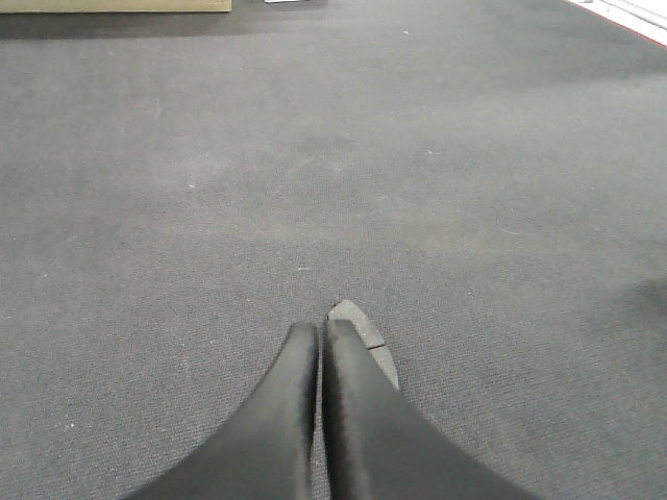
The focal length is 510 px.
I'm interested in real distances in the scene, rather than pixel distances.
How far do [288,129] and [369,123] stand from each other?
0.342 feet

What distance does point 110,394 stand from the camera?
341mm

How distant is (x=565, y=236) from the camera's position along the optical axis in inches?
19.46

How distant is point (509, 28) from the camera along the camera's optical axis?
3.154 feet

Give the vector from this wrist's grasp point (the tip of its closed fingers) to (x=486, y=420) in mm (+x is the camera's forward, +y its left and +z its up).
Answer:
(224, -113, -97)

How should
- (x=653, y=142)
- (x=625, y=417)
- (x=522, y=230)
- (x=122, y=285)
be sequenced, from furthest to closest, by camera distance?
1. (x=653, y=142)
2. (x=522, y=230)
3. (x=122, y=285)
4. (x=625, y=417)

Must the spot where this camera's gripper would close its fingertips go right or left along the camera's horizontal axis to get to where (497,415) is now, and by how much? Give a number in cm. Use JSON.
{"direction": "right", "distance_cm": 12.1}

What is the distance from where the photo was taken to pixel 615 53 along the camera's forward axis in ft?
2.925

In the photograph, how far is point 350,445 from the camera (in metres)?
0.072

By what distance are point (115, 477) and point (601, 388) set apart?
1.079 ft

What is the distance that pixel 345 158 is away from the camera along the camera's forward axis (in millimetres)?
577

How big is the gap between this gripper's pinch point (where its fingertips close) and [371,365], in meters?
0.030

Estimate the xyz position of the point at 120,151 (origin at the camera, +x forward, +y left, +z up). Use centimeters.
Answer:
(56.2, 21.4, 8.6)

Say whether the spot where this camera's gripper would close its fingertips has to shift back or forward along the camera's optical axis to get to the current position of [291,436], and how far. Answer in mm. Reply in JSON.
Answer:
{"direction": "back", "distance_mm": 49}

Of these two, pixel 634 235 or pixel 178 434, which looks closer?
pixel 178 434

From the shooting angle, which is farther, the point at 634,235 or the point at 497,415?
the point at 634,235

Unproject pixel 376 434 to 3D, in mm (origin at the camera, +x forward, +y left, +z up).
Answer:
(73, -8, -29)

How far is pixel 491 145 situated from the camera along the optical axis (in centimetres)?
62.0

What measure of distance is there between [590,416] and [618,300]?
4.99 inches

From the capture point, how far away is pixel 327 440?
0.112m

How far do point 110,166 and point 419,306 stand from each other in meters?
0.347

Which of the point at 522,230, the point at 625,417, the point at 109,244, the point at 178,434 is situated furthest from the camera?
the point at 522,230

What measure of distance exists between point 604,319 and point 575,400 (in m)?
0.091

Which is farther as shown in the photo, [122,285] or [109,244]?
[109,244]

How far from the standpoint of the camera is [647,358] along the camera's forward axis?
39.1 centimetres

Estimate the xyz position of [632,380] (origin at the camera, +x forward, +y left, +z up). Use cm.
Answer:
(37.5, -22.9, -10.9)

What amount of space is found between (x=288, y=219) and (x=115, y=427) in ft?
0.765
